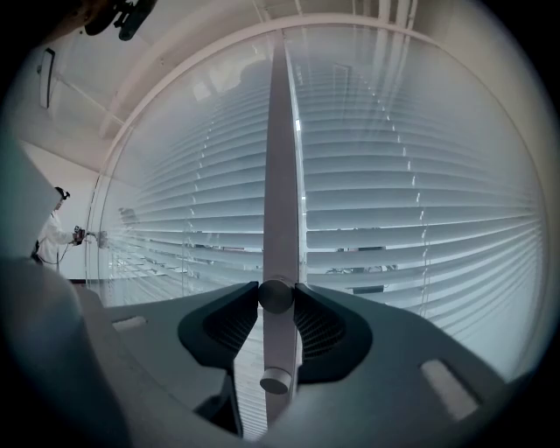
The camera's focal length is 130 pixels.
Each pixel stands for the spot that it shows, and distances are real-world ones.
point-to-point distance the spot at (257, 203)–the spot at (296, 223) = 0.073 metres
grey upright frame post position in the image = (282, 174)
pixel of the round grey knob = (276, 296)
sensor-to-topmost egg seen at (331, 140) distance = not in this picture
